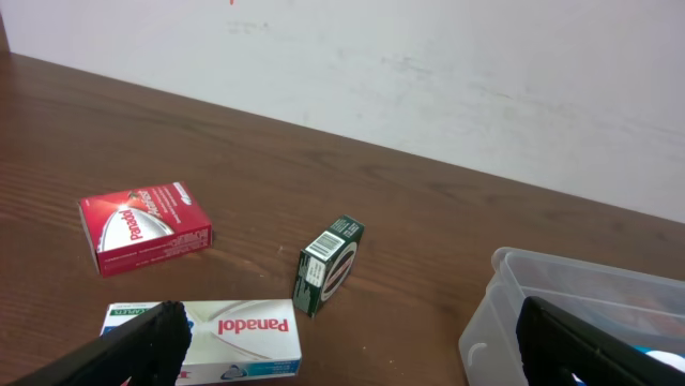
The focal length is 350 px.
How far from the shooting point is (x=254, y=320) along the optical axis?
243 mm

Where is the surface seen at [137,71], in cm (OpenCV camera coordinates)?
(-34.5, -20.3, 57.1)

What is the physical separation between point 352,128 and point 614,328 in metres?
0.442

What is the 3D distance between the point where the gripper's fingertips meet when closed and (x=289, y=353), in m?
0.156

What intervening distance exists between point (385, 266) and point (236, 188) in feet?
0.644

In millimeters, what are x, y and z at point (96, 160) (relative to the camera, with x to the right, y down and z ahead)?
(-282, -38, 391)

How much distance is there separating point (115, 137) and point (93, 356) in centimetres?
45.8

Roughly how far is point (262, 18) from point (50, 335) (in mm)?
466

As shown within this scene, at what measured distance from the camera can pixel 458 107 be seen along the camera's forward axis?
0.574 meters

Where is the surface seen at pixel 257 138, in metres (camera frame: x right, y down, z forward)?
(-0.134, -0.083, 0.528)

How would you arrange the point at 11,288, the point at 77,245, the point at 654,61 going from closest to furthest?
the point at 11,288
the point at 77,245
the point at 654,61

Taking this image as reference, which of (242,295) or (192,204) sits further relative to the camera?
(192,204)

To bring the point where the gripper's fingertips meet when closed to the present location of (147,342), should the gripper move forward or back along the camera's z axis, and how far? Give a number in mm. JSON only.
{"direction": "back", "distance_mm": 18}

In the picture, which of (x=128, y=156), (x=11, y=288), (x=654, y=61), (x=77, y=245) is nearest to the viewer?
(x=11, y=288)

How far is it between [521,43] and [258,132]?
1.385ft

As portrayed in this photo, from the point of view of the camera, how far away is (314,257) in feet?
0.849

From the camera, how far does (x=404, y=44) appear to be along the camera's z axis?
0.528 meters

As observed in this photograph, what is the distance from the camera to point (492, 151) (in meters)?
0.611

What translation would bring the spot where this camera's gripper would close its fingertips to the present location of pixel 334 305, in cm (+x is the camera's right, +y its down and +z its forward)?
(-0.9, 6.4, 21.0)

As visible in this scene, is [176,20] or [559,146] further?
[559,146]

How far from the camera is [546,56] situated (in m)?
0.525

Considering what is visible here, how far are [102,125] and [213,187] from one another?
19.2 cm

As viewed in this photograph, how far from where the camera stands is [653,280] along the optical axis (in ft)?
0.905

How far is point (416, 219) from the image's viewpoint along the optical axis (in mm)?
452

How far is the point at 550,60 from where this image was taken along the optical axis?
52.7 centimetres

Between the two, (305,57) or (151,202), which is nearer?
(151,202)

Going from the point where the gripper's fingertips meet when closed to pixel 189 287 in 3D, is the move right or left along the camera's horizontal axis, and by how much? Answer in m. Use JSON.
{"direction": "left", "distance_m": 0.126}
